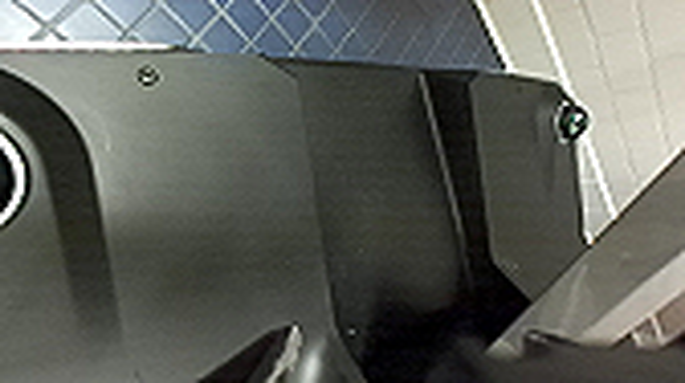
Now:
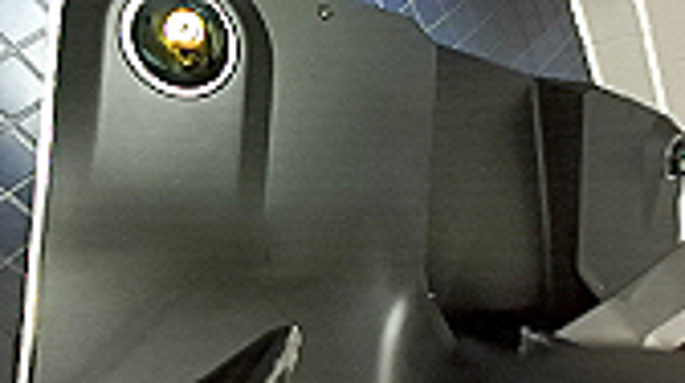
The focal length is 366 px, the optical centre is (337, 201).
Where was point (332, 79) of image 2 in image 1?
[173, 150]
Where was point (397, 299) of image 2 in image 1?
[307, 360]
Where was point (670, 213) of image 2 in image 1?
[568, 174]
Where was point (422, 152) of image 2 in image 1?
[303, 198]
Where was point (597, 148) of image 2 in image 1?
[491, 134]
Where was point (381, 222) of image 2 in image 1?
[271, 288]
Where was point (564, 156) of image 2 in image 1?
[462, 148]
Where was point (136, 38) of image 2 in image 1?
out of view
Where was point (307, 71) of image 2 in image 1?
[138, 149]
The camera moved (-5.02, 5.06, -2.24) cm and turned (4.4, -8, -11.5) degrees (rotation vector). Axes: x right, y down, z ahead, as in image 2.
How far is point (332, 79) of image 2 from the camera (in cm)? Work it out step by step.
Same point in image 1: (173, 150)
Lens distortion: small
Corrected for the turn = (173, 150) rotated by (-4.4, 8, 11.5) degrees = (242, 155)
Parallax in x = 242 − 332 = -90 px
Pixels from centre = 242 − 337 = -95 px
Depth = (focal length × move right − pixels from centre × move ahead) / parallax = (366 × (-5.02) − (-95) × (-2.24)) / (-90) = (-1837.32 − 212.8) / (-90) = -2050.12 / (-90) = 22.8 cm
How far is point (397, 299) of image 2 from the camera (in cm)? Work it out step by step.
Same point in image 1: (307, 360)
Lens distortion: small
Corrected for the turn = (307, 360) rotated by (-4.4, 8, 11.5) degrees = (323, 389)
Parallax in y = 389 − 299 = 90 px
Pixels from centre = 389 − 201 = 188 px
Depth = (focal length × move down − pixels from centre × move ahead) / parallax = (366 × 5.06 − 188 × (-2.24)) / 90 = (1851.96 − (-421.12)) / 90 = 2273.08 / 90 = 25.3 cm
